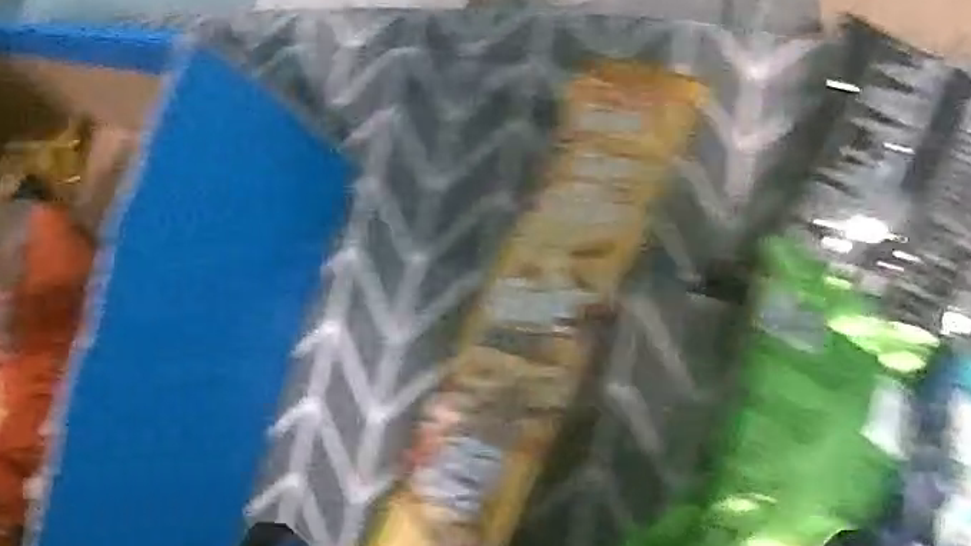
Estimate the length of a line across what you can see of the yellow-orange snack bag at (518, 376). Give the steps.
True span ≈ 4.0 cm
Endpoints: (458, 350), (572, 400)
Span in pixels = √((572 − 458)² + (400 − 350)²) = 124 px
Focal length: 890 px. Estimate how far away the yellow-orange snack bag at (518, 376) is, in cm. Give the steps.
Distance from the camera = focal length × true span ÷ span in pixels = 890 × 4.0 ÷ 124 = 28.7 cm
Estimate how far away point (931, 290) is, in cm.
24.6
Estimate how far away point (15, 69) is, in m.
0.31
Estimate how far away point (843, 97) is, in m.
0.26
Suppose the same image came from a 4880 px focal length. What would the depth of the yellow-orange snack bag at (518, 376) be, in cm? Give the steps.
Distance from the camera = focal length × true span ÷ span in pixels = 4880 × 4.0 ÷ 124 = 157.4 cm
